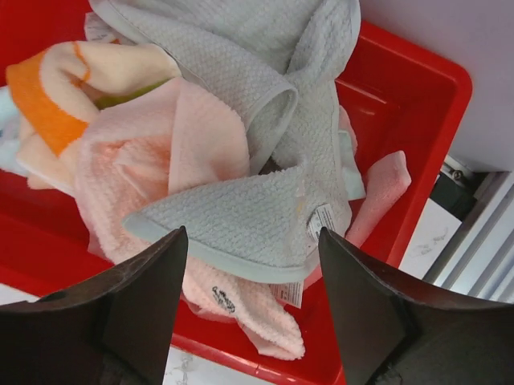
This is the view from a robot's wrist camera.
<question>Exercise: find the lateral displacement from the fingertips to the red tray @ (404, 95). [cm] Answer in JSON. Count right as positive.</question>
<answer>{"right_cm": 14.3}</answer>
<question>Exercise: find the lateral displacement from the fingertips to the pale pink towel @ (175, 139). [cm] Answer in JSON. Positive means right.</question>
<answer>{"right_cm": -4.9}</answer>
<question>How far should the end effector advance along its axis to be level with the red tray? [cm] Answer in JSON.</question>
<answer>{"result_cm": 17.8}</answer>
